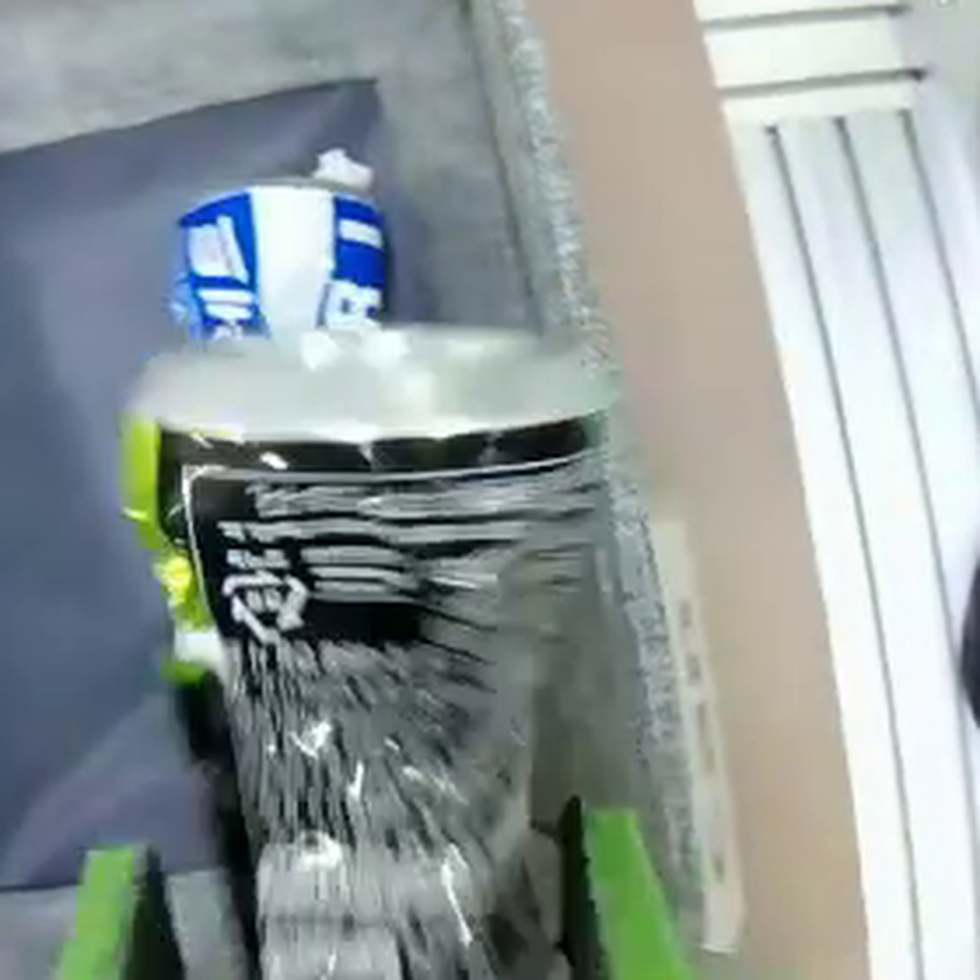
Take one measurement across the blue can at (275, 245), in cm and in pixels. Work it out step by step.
Actual span ≈ 4.8 cm
Endpoints: (184, 250), (387, 241)
Span in the image = sqrt((387 - 184)^2 + (250 - 241)^2) = 203 px
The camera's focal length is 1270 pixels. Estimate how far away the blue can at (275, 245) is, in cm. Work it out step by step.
Depth = focal length * actual span / span in the image = 1270 * 4.8 / 203 = 30.0 cm
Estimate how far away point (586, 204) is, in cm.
33.1
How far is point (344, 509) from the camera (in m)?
0.13
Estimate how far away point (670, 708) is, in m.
0.26
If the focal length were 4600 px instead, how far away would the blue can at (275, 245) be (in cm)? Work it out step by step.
Depth = focal length * actual span / span in the image = 4600 * 4.8 / 203 = 108.8 cm
